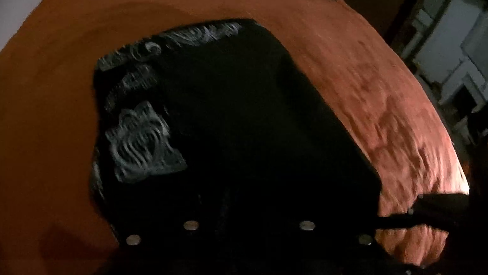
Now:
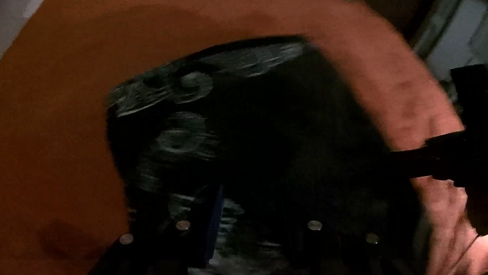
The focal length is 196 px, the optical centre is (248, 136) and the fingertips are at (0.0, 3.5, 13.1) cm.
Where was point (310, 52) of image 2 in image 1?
[253, 31]
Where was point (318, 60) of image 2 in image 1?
[261, 37]
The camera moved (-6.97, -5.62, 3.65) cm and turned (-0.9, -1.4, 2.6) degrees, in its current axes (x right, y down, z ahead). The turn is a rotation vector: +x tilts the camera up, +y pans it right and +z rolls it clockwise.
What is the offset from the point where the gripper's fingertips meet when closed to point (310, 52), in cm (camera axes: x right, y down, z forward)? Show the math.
Match in image 1: (253, 31)
Lens distortion: too large to triangulate
Depth by eye: about 21.5 cm
Right of the camera: about 7.6 cm
Down from the camera: about -10.2 cm
Offset = (right, down, depth) - fingertips = (7.6, -10.2, 21.5) - (0.0, 3.5, 13.1) = (7.6, -13.7, 8.4) cm
Would the fingertips close on that exact spot? no
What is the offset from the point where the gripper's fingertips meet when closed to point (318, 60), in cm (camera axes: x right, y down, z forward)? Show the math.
Match in image 1: (261, 37)
Lens distortion: too large to triangulate
Depth by eye: about 21.3 cm
Right of the camera: about 8.5 cm
Down from the camera: about -9.2 cm
Offset = (right, down, depth) - fingertips = (8.5, -9.2, 21.3) - (0.0, 3.5, 13.1) = (8.5, -12.7, 8.2) cm
Would the fingertips close on that exact spot? no
